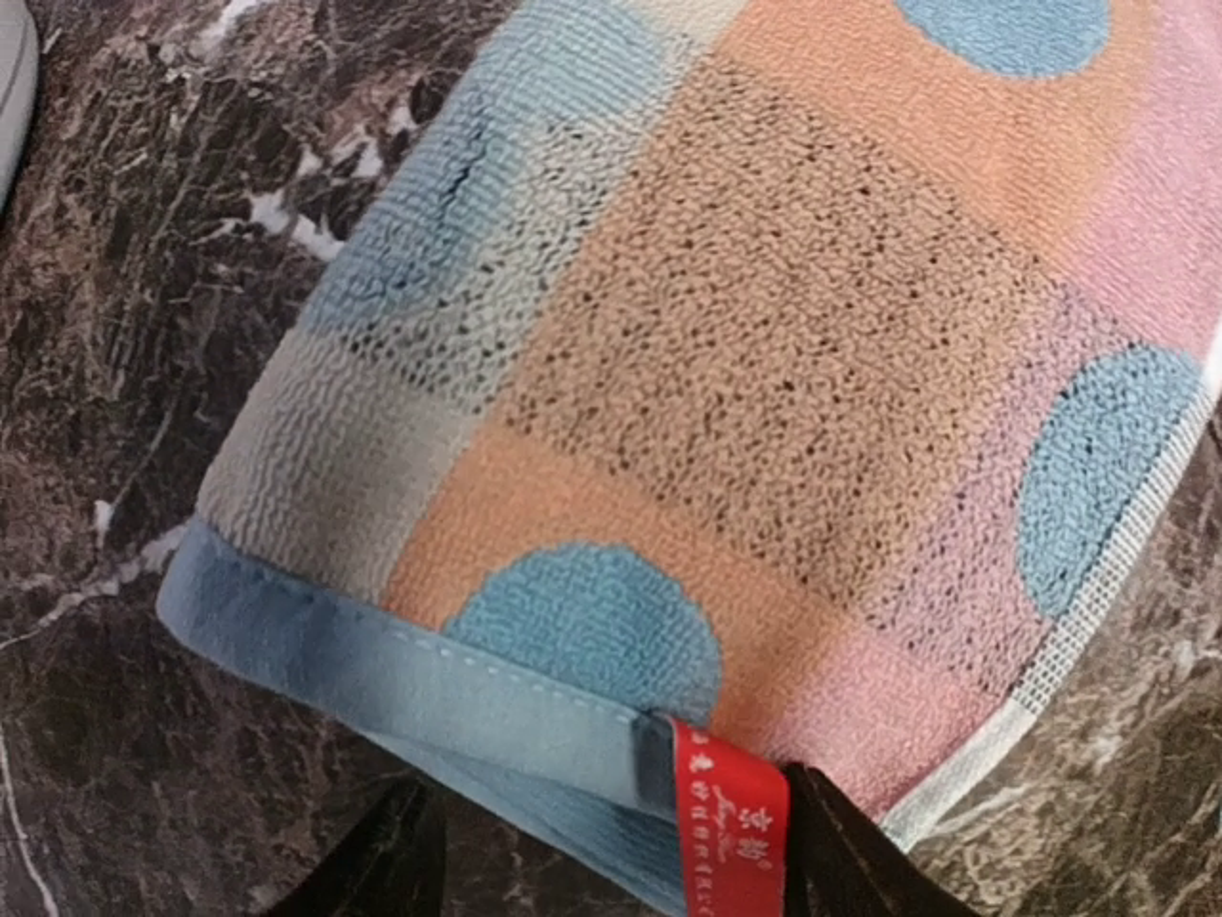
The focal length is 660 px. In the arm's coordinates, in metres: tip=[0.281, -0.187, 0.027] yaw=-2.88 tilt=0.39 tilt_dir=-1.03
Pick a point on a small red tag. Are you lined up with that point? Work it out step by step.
Small red tag: pixel (732, 793)
Where the gripper would land: (610, 808)
Offset right in the picture: about 0.018 m
Offset up in the picture: about 0.009 m
Picture right, in the arm's axes = (cos(yaw), sin(yaw)) = (cos(-2.88), sin(-2.88)) = (-0.966, -0.259)
Picture up, in the arm's axes = (-sin(yaw), cos(yaw)) = (0.259, -0.966)
Move = offset right * picture right + offset up * picture up = 0.018 * (-0.966, -0.259) + 0.009 * (0.259, -0.966) = (-0.015, -0.013) m
New position = tip + move = (0.281, -0.187) + (-0.015, -0.013) = (0.266, -0.200) m
Distance to move = sqrt((-0.015)^2 + (-0.013)^2) = 0.01985 m
Lined up (within 0.02 m)? 0.01985 < 0.02, so yes
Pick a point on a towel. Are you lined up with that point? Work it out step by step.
Towel: pixel (753, 381)
Where the gripper would land: (610, 808)
Offset right in the picture: about 0.020 m
Offset up in the picture: about 0.064 m
Picture right, in the arm's axes = (cos(yaw), sin(yaw)) = (cos(-2.88), sin(-2.88)) = (-0.966, -0.259)
Picture up, in the arm's axes = (-sin(yaw), cos(yaw)) = (0.259, -0.966)
Move = offset right * picture right + offset up * picture up = 0.020 * (-0.966, -0.259) + 0.064 * (0.259, -0.966) = (-0.003, -0.067) m
New position = tip + move = (0.281, -0.187) + (-0.003, -0.067) = (0.278, -0.254) m
Distance to move = sqrt((-0.003)^2 + (-0.067)^2) = 0.067 m
Lined up (within 0.02 m)? 0.067 >= 0.02, so no
